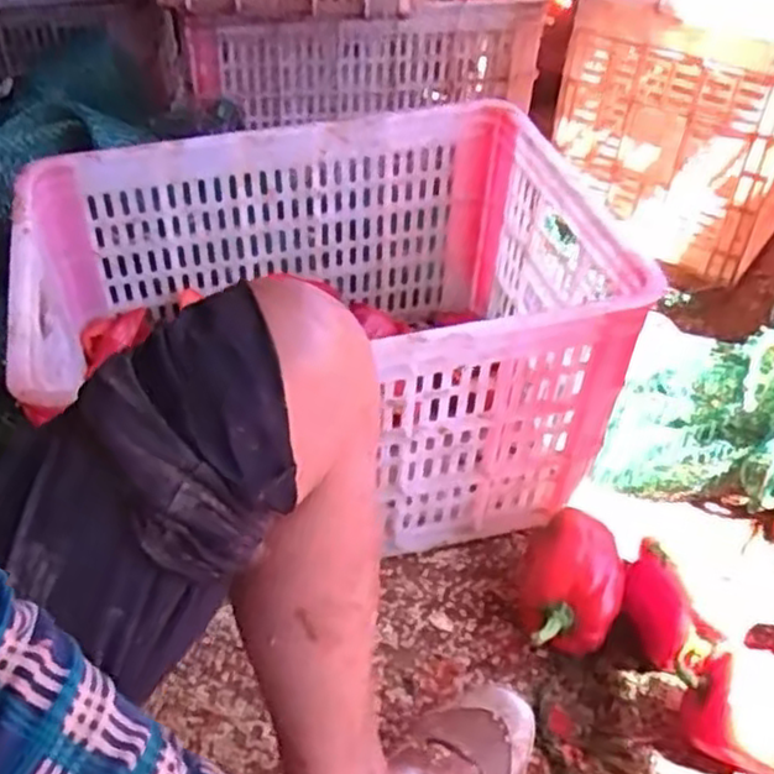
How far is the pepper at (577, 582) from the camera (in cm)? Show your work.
Edges: (572, 507), (573, 656)
Physical span: about 13.4 cm
Span in the image = sqrt((573 - 572)^2 + (656 - 507)^2) = 149 px
Focal length: about 850 px
Depth = focal length * physical span / span in the image = 850 * 13.4 / 149 = 76.4 cm
